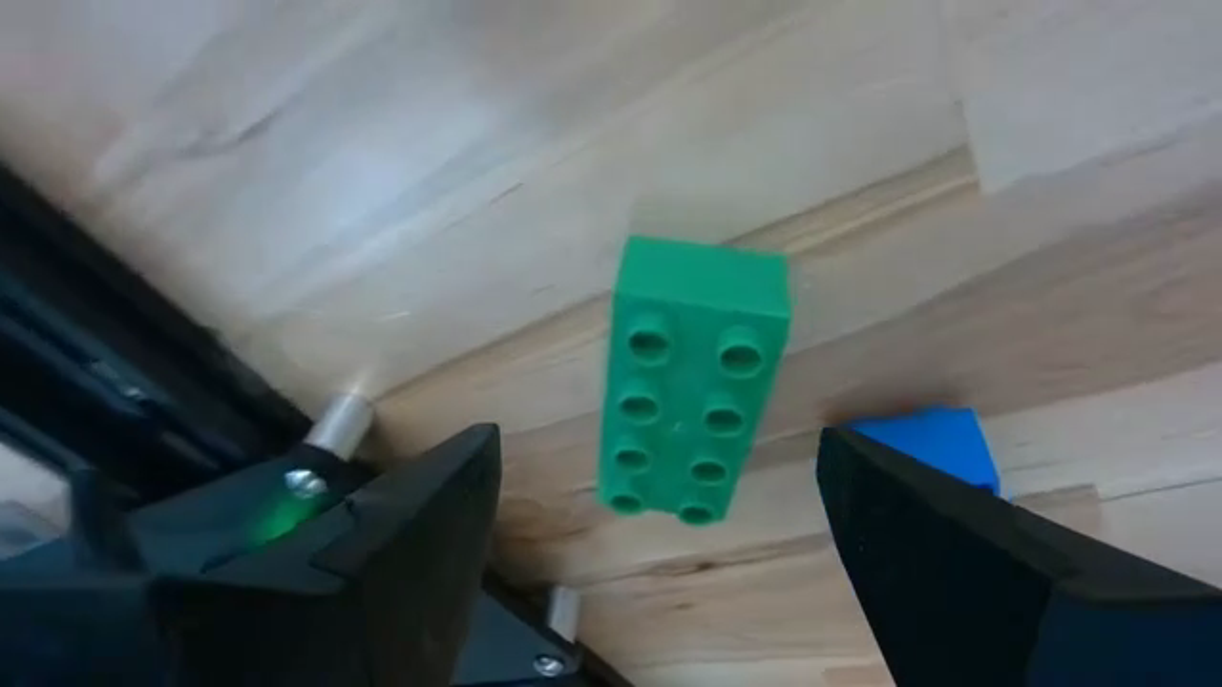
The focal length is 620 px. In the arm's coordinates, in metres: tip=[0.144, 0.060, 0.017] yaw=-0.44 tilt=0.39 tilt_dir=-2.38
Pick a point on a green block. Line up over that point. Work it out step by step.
Green block: at (697, 378)
Spot straight below the gripper: (678, 398)
Gap right in the image ≈ 0.003 m
Gap up in the image ≈ 0.005 m
Image right, in the arm's axes = (cos(yaw), sin(yaw)) = (cos(-0.44), sin(-0.44)) = (0.905, -0.426)
Image up, in the arm's axes = (-sin(yaw), cos(yaw)) = (0.426, 0.905)
Move = gap right × image right + gap up × image up = 0.003 × (0.905, -0.426) + 0.005 × (0.426, 0.905) = (0.005, 0.003) m
Goal = tip + move = (0.144, 0.060) + (0.005, 0.003) = (0.149, 0.063) m
Length of the move = √(0.005² + 0.003²) = 0.006 m
Lined up before the move (within 0.02 m)? 0.006 < 0.02, so yes
